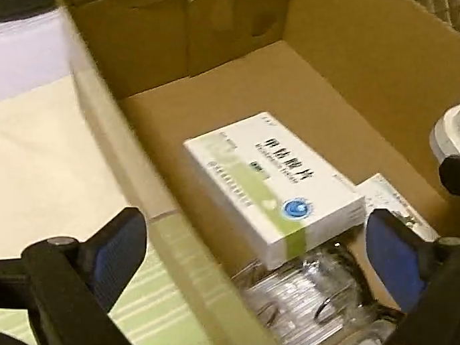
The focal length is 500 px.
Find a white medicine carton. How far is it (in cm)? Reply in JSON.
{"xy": [274, 186], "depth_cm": 30.6}
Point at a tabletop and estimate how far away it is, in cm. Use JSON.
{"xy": [13, 99], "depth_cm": 37.8}
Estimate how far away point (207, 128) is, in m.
0.383
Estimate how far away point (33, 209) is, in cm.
32.2
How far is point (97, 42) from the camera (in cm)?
34.4
